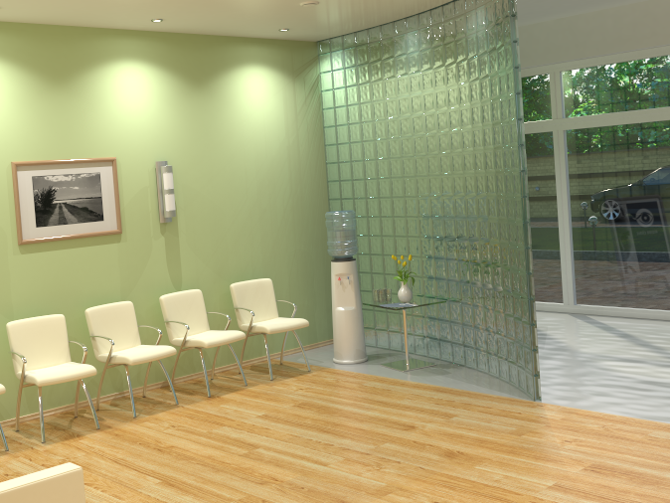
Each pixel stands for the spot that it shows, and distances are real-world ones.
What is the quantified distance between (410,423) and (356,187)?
345cm

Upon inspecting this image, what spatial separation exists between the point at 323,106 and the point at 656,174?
3749 mm

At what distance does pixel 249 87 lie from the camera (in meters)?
8.98

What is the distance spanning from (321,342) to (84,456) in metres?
3.86

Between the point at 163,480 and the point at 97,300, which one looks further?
the point at 97,300

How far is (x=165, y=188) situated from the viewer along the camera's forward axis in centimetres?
814

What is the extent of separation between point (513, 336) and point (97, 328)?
11.6 ft

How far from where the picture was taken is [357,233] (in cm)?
951

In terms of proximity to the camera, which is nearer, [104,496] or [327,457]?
[104,496]

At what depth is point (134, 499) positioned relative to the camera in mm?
5384

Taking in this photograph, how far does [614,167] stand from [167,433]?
615 centimetres

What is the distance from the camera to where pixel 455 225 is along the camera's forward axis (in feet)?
27.0

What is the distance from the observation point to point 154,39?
8.16 meters

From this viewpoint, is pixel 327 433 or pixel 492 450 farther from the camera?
pixel 327 433

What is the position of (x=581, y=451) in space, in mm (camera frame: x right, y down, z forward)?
(1568, 1276, 5806)

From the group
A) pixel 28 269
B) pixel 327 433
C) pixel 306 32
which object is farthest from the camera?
pixel 306 32

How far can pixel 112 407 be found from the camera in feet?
25.1

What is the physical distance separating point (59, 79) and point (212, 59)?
5.59 feet

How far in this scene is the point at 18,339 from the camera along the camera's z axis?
7.05m

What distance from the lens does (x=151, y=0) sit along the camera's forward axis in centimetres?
678

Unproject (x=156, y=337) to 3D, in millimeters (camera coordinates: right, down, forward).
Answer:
(-1676, 807, 8246)

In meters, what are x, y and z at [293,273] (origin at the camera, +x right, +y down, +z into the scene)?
(-0.44, 0.24, 9.46)

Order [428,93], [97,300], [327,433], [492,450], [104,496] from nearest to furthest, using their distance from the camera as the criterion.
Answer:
[104,496] → [492,450] → [327,433] → [97,300] → [428,93]
